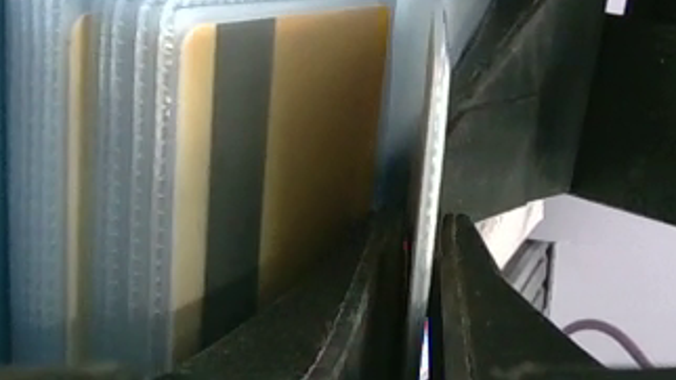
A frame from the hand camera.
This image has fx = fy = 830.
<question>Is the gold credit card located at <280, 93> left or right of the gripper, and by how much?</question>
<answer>Left 0.6 inches.</answer>
